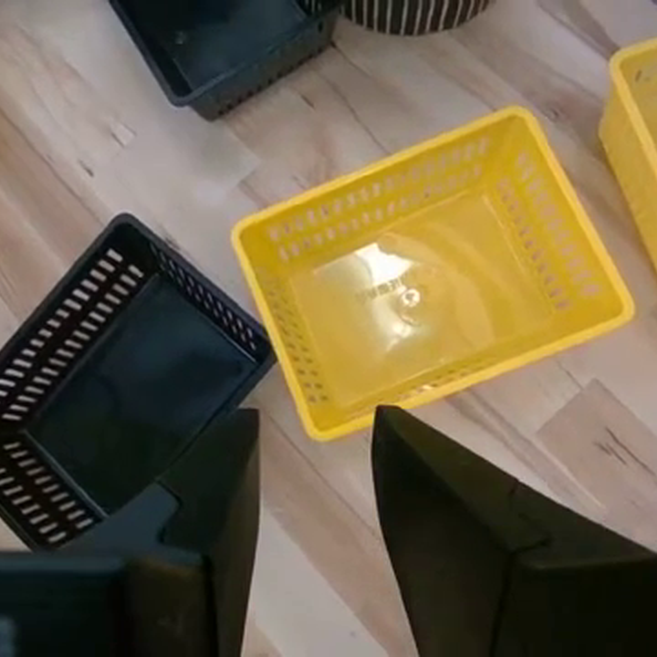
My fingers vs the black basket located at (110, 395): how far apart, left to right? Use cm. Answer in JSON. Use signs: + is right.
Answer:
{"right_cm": -10.1}
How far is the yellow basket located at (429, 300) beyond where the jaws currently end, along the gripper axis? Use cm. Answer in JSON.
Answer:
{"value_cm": 21.6}
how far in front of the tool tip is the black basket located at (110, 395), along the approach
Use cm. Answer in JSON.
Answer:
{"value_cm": 21.6}
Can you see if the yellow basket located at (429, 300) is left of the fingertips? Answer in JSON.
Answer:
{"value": false}
